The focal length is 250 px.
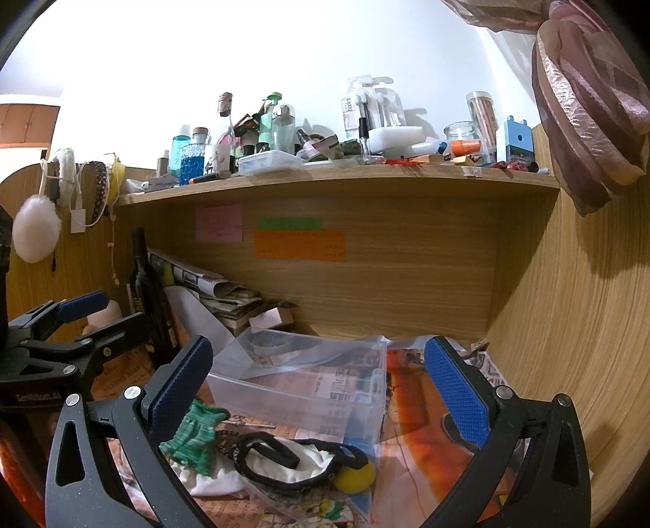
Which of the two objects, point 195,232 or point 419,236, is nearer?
point 419,236

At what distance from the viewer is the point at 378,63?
16.08 inches

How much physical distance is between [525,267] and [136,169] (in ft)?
2.610

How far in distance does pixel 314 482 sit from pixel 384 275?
392 millimetres

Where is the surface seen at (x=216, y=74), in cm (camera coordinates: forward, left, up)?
(50.9, 29.3, 55.5)

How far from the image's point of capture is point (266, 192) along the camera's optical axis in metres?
0.397

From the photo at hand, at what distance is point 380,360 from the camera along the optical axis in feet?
1.218

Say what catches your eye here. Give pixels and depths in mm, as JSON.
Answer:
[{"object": "yellow ball", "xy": [356, 477], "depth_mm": 186}]

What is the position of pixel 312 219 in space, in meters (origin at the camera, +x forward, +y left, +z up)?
(0.505, 0.013, 0.100)

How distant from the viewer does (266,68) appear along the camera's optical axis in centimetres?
47.5

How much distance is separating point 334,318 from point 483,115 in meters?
0.507

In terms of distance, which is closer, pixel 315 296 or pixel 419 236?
pixel 419 236

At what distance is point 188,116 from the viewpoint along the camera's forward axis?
55.5 centimetres

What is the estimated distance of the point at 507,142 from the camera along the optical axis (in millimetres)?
243

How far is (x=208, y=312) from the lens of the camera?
1.497 feet

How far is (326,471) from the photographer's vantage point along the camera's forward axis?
0.567 feet

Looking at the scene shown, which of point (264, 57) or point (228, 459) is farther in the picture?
point (264, 57)

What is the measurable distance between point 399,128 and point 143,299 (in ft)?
1.673
